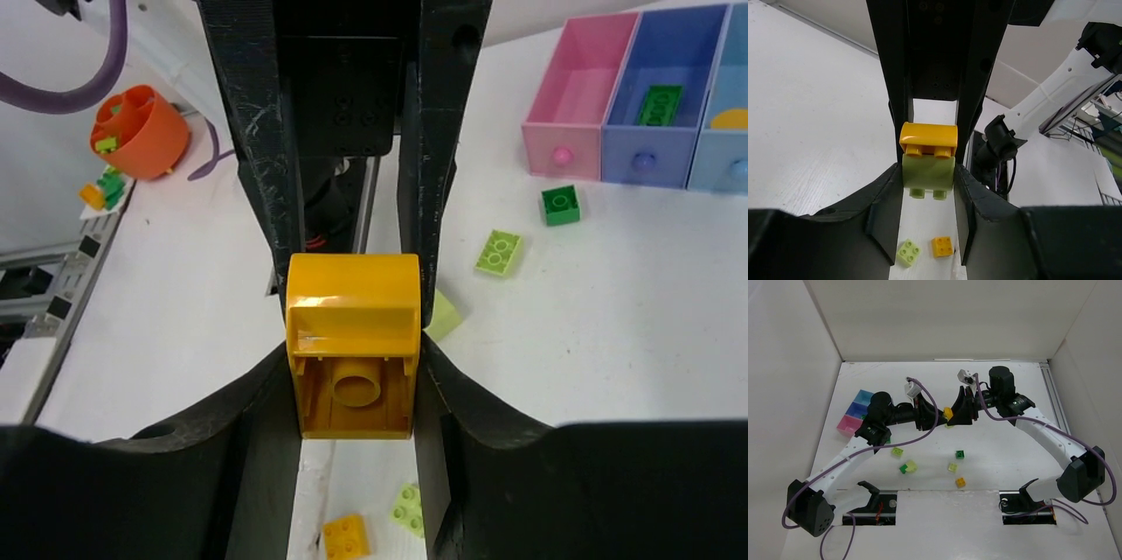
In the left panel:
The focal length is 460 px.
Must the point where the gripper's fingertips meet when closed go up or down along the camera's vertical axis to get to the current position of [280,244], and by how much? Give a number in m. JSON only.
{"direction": "up", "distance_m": 0.031}

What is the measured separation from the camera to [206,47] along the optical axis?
1.379 ft

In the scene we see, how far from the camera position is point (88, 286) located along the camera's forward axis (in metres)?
0.743

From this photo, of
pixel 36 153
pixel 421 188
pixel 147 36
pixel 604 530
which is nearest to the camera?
pixel 604 530

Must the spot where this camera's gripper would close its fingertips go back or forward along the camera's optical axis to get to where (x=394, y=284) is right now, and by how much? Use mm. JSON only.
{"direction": "back", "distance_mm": 37}

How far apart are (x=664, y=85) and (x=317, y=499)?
21.41 inches

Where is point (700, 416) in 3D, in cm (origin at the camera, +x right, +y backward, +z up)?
(24.3, -34.2, -10.0)

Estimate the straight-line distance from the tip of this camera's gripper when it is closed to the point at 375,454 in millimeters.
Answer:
309

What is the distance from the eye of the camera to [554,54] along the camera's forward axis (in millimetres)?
488

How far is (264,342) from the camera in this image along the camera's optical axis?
1.780 feet

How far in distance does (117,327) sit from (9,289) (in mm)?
354

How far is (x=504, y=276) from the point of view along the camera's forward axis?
0.462 metres

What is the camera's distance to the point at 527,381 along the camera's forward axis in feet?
1.326

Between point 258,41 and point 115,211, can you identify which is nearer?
point 258,41

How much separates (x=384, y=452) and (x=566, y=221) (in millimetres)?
285

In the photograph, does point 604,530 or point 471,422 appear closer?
point 604,530

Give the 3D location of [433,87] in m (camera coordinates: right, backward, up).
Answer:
(0.016, -0.129, 0.055)

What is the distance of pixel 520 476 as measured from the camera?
0.042 m

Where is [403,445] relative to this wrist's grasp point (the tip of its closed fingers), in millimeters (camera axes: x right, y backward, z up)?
(30, -270, -128)

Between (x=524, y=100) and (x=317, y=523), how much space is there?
1.726ft

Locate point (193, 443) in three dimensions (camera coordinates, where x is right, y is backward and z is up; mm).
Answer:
(-26, -65, -22)

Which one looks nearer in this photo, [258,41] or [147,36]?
[258,41]

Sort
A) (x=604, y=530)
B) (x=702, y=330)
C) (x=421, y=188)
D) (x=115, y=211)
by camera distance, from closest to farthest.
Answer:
(x=604, y=530) < (x=421, y=188) < (x=702, y=330) < (x=115, y=211)

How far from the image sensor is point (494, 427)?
0.242 ft

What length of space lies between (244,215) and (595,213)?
46.6cm

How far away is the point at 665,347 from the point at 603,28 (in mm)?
352

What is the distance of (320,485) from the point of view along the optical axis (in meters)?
0.428
